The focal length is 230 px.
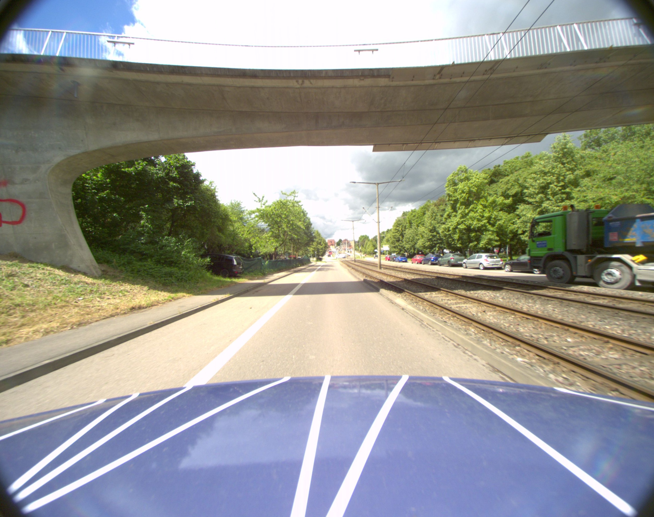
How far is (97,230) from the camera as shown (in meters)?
13.6

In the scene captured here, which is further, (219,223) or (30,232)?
(219,223)

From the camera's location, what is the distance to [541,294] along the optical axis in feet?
27.4

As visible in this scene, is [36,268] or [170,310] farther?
[36,268]

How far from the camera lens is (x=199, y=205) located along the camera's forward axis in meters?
15.2

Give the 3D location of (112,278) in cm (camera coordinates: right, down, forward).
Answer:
(-899, 73, 957)

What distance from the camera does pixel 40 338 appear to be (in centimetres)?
462

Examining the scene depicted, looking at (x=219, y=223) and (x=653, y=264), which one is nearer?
(x=653, y=264)

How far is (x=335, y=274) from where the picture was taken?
20.2m

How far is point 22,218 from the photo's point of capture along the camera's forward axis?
27.9ft

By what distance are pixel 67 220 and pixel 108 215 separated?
3882 millimetres

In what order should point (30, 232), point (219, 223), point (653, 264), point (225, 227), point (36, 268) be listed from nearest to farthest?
point (653, 264), point (36, 268), point (30, 232), point (219, 223), point (225, 227)

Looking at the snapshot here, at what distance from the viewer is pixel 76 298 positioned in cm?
694

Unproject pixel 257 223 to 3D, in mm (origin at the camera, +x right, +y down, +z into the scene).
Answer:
(-8338, -4433, 27086)

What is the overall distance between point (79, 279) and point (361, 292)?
10854 mm

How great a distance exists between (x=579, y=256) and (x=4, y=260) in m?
22.2

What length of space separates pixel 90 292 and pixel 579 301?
620 inches

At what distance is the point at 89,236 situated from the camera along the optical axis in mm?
11886

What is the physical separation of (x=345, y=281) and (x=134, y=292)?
10176mm

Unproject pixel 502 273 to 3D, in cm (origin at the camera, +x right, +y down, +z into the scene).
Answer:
(1231, 85, 1622)

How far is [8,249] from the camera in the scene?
849 cm

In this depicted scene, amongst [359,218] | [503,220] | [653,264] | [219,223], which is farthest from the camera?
[359,218]

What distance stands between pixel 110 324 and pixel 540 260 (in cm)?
1580
